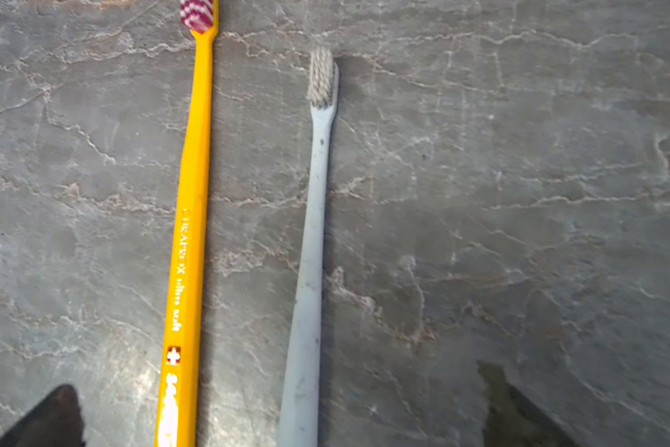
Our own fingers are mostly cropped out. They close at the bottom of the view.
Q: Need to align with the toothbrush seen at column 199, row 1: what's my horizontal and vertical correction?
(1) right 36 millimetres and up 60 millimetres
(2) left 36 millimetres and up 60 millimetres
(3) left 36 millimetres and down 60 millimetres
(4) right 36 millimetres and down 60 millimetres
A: 2
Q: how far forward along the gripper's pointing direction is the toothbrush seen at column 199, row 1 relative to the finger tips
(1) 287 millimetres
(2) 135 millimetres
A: 2
